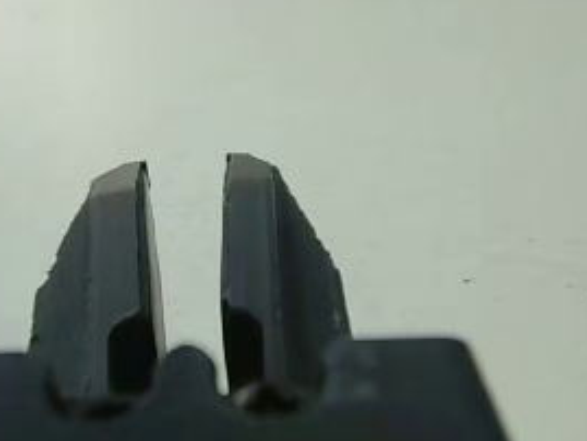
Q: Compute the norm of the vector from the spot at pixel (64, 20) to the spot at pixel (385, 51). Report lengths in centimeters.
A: My estimate is 29.9 cm.
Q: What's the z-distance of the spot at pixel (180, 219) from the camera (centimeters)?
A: The depth is 32.2 cm.
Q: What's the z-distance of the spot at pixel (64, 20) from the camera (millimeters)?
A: Looks like 570 mm.
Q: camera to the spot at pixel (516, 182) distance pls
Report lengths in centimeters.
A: Its depth is about 33.6 cm.
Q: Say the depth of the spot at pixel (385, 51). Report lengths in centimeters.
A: The camera is 47.0 cm from the spot at pixel (385, 51).
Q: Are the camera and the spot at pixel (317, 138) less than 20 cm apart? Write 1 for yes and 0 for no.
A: 0
